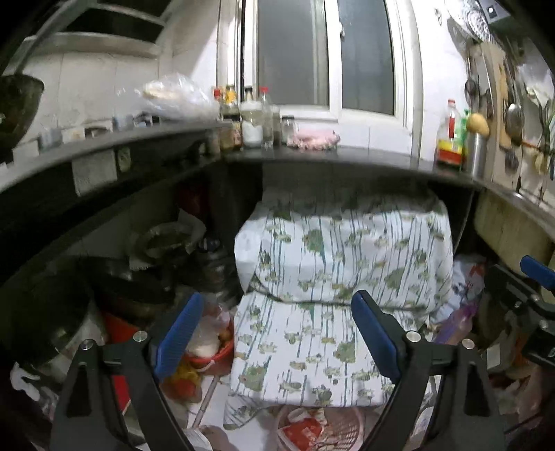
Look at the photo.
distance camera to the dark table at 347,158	50cm
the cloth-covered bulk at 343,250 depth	62cm
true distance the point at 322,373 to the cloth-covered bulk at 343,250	36cm
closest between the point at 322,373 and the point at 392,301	the point at 322,373
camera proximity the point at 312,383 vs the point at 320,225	the point at 312,383
